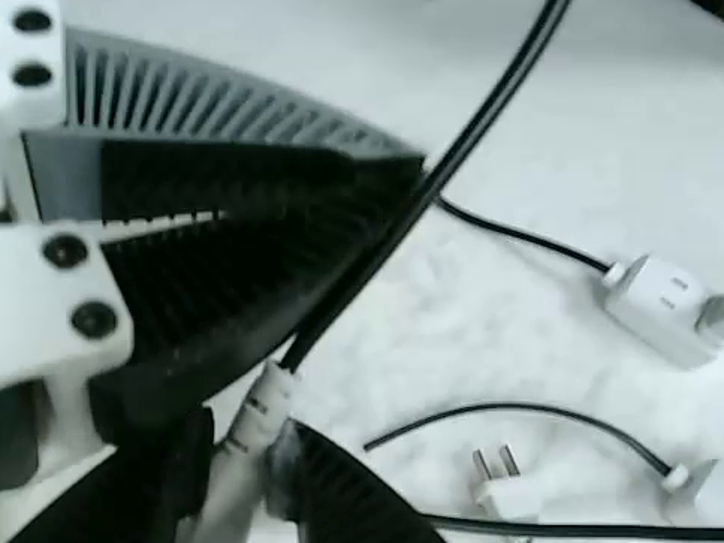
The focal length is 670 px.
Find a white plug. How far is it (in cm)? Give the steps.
Location: (657, 301)
Edges: (650, 344), (686, 272)
Span in the image = √((686 - 650)² + (344 - 272)²) = 80 px
True span ≈ 3.5 cm
Distance from the camera = focal length · true span / span in the image = 670 · 3.5 / 80 = 29.3 cm
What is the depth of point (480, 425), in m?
0.286
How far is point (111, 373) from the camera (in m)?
0.086
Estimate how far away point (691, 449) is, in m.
0.281
